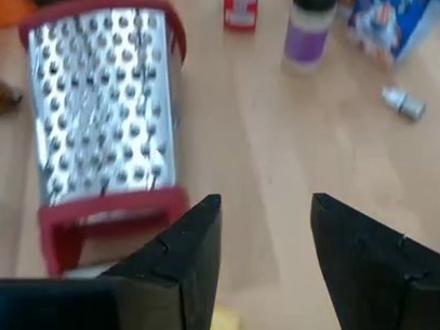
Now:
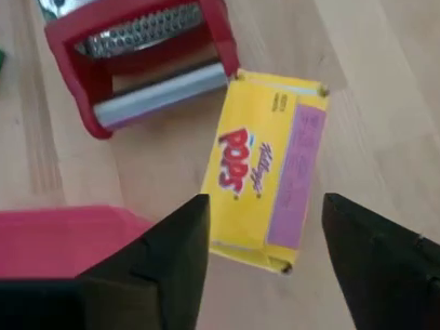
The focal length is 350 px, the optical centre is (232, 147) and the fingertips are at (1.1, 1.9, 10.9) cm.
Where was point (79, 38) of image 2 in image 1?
[65, 222]
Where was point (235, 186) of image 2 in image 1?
out of view
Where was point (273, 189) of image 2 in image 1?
out of view
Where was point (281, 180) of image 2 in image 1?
out of view
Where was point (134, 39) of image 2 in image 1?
[110, 215]
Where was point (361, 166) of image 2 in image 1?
out of view
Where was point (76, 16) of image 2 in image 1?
[66, 208]
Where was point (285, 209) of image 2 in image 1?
out of view
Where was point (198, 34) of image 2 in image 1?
[164, 217]
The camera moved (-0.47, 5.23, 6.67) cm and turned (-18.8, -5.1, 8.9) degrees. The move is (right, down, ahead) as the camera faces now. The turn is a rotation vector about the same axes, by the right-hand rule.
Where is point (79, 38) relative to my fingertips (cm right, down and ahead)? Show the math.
Same point in image 1: (65, 222)
Lens distortion: small
Without the rotation = (65, 222) rotated by (18.8, 5.1, -8.9) degrees = (110, 127)
Parallax in y = 127 - 38 = 89 px
Pixels from centre = 127 - 147 = -20 px
Depth = (focal length × move down - pixels from centre × move ahead) / parallax = (350 × 5.23 - (-20) × 6.67) / 89 = (1830.5 - (-133.4)) / 89 = 1963.9 / 89 = 22.1 cm
Right of the camera = (x - centre x) × depth / focal length = (79 - 232) × 22.1 / 350 = -9.7 cm
Down from the camera = (y - centre y) × depth / focal length = (38 - 147) × 22.1 / 350 = -6.9 cm
Offset = (right, down, depth) - fingertips = (-9.7, -6.9, 22.1) - (1.1, 1.9, 10.9) = (-10.8, -8.8, 11.2) cm
Between the fingers? no
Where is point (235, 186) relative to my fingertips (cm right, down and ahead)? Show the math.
Same point in image 1: out of view, so can't triangulate
Depth ≈ 13.8 cm
Right of the camera = (x - centre x) × depth / focal length = (235 - 232) × 13.8 / 350 = 0.1 cm
Down from the camera = (y - centre y) × depth / focal length = (186 - 147) × 13.8 / 350 = 1.5 cm
Offset = (right, down, depth) - fingertips = (0.1, 1.5, 13.8) - (1.1, 1.9, 10.9) = (-1.0, -0.4, 2.9) cm
Between the fingers? no
